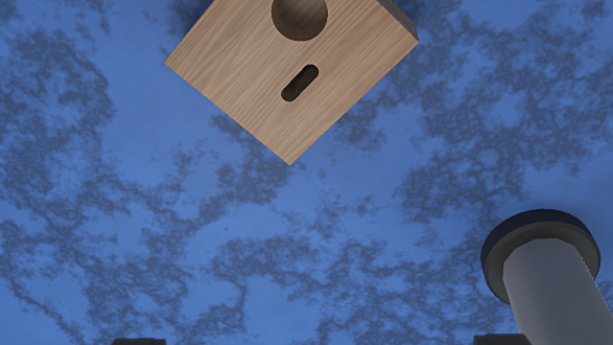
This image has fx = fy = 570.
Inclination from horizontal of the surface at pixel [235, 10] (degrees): 0
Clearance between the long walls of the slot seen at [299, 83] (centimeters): 1.0
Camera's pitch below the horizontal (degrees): 59
